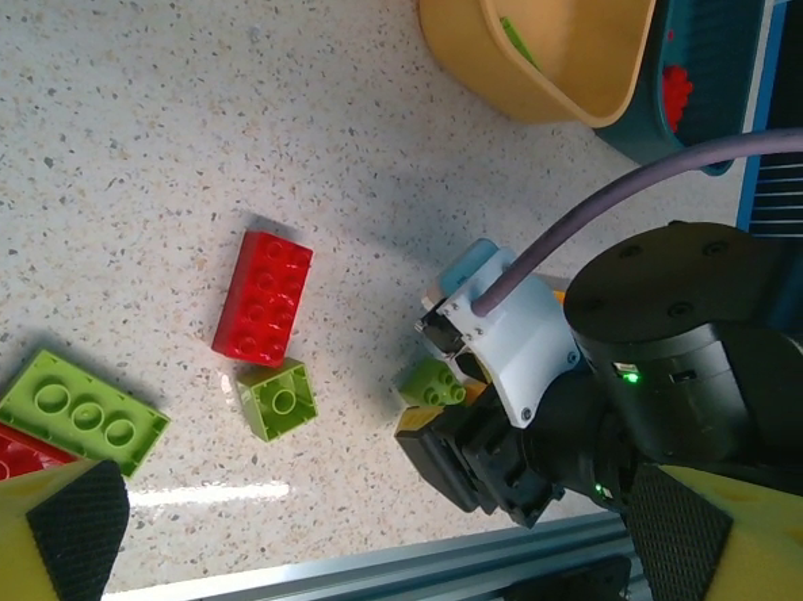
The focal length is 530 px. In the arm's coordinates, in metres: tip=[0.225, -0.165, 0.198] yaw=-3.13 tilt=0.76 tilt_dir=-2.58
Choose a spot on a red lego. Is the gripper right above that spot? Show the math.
Red lego: pixel (263, 297)
Where the gripper would land: (120, 339)
Gap right in the image ≈ 0.062 m
Gap up in the image ≈ 0.017 m
Image right, in the arm's axes = (cos(yaw), sin(yaw)) = (cos(-3.13), sin(-3.13)) = (-1.000, -0.012)
Image up, in the arm's axes = (-sin(yaw), cos(yaw)) = (0.012, -1.000)
Move = gap right × image right + gap up × image up = 0.062 × (-1.000, -0.012) + 0.017 × (0.012, -1.000) = (-0.062, -0.018) m
Target = tip + move = (0.225, -0.165) + (-0.062, -0.018) = (0.163, -0.183) m
Length of the move = √((-0.062)² + (-0.018)²) = 0.065 m
Lined up (within 0.02 m)? 0.065 ≥ 0.02, so no
